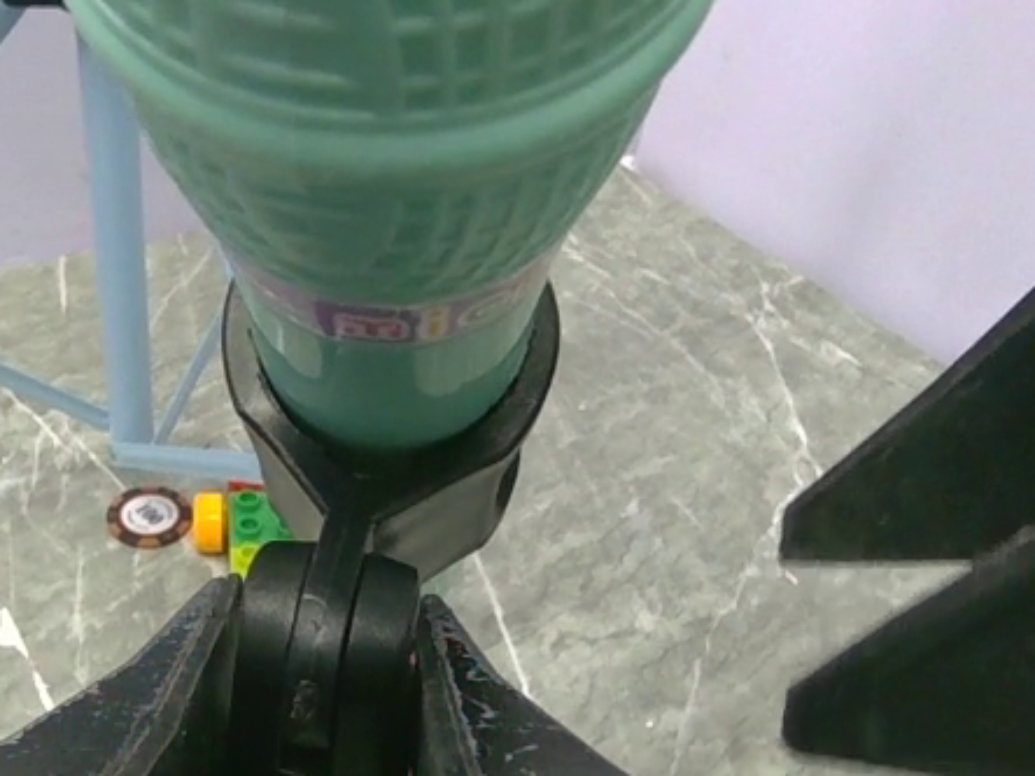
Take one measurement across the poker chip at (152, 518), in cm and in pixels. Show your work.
Real size ≈ 3.8 cm
Endpoints: (108, 518), (189, 518)
Size in the image = 189 - 108 = 81 px
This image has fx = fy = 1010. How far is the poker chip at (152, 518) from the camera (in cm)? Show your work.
Depth = focal length · real size / size in the image = 1010 · 3.8 / 81 = 47.4 cm
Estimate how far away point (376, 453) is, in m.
0.116
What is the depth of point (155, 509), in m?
0.480
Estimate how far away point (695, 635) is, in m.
0.460
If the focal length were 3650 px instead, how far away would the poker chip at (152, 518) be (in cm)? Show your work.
Depth = focal length · real size / size in the image = 3650 · 3.8 / 81 = 171.2 cm
